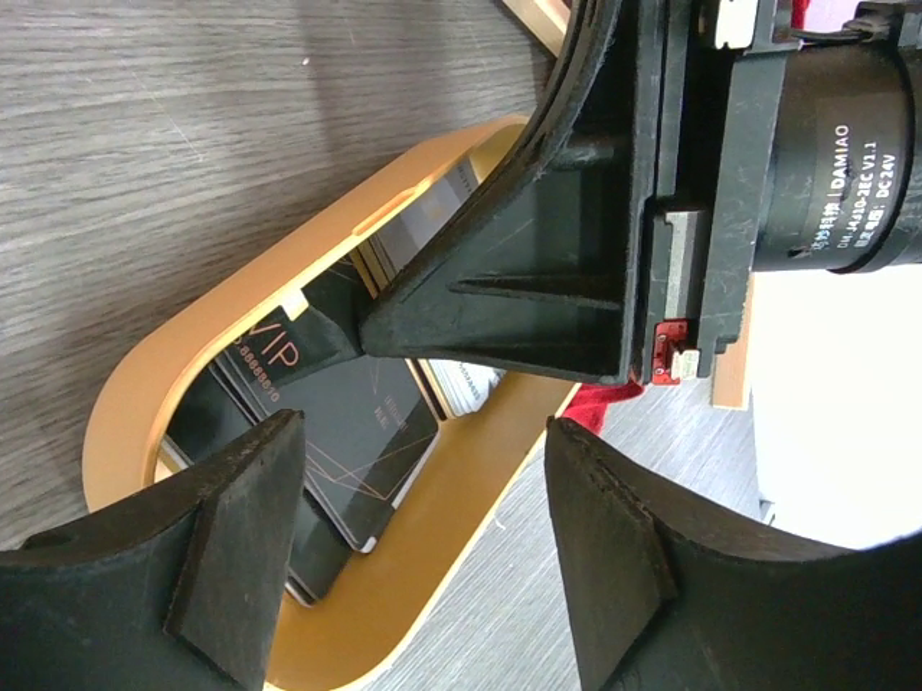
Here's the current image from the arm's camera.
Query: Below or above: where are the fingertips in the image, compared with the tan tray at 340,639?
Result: Above
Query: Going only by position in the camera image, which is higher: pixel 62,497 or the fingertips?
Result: The fingertips
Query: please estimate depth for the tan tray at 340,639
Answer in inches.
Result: 6.6 in
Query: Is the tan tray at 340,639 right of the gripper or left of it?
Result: Left
